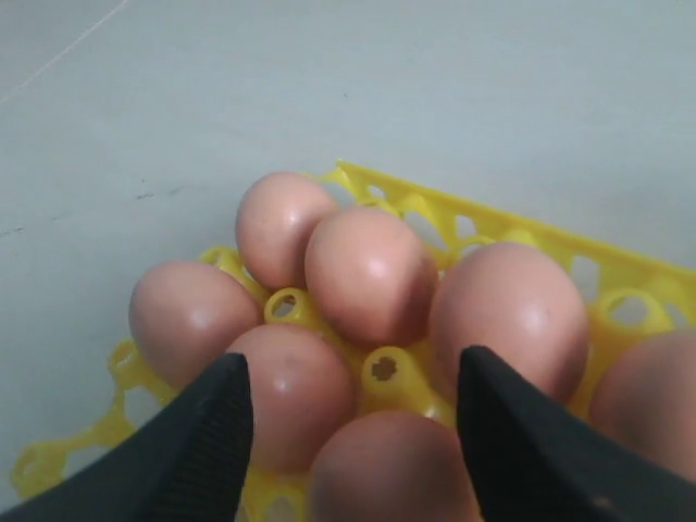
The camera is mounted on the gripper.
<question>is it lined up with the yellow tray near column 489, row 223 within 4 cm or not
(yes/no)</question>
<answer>no</answer>
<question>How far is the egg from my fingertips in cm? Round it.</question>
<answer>2 cm from the fingertips.</answer>
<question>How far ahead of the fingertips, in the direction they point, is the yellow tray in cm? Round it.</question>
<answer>I'd say 8 cm.</answer>
